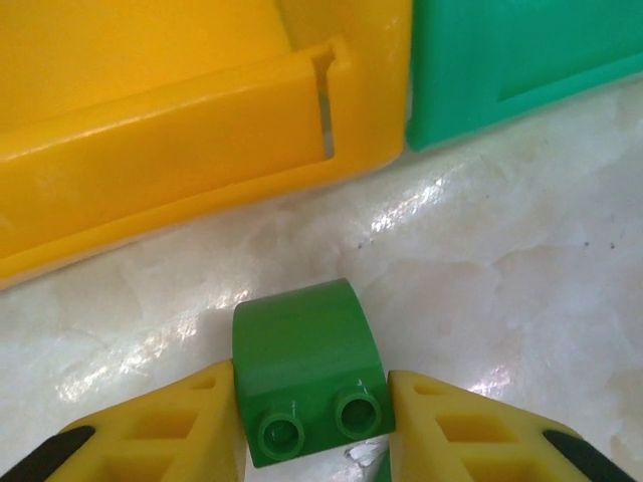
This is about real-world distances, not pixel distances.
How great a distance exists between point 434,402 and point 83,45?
12.1cm

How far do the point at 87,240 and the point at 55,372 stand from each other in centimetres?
5.6

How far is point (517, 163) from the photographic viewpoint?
4.51 inches

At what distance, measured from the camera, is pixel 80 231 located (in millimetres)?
73

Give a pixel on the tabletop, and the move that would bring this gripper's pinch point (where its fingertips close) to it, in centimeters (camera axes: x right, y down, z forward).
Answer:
(482, 261), offset (4.8, -2.9, 2.0)

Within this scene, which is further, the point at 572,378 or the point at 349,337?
the point at 572,378

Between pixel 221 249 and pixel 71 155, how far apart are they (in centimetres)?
5.1

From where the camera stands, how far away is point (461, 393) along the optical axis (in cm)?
7.7

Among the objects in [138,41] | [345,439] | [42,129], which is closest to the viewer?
[42,129]

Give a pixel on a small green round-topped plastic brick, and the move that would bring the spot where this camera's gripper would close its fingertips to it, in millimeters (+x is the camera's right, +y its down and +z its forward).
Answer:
(306, 346), offset (-3, -12, -7)

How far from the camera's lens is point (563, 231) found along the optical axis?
11.5cm

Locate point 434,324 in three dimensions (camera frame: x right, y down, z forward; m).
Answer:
(0.034, 0.023, 0.113)

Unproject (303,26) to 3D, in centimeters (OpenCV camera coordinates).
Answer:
(-0.2, -4.7, 8.5)

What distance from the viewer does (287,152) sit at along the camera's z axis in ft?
0.24

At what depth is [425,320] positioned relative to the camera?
0.11 meters

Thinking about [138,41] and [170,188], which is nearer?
[170,188]

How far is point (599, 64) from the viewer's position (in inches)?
3.10

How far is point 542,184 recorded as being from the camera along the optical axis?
115mm

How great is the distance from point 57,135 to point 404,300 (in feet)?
0.29
